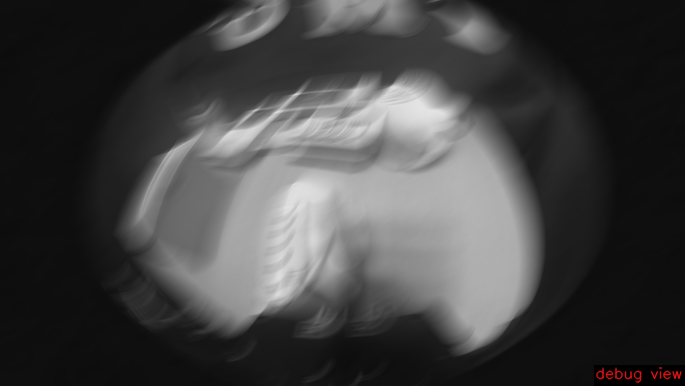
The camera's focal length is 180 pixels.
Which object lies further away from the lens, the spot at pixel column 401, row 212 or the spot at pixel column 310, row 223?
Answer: spot at pixel column 401, row 212
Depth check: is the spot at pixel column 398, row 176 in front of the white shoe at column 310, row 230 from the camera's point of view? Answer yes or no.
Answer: No.
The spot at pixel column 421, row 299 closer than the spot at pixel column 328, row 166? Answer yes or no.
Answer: Yes.
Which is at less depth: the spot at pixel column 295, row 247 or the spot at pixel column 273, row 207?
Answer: spot at pixel column 295, row 247
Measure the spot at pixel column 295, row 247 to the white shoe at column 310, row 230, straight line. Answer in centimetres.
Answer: 1.8
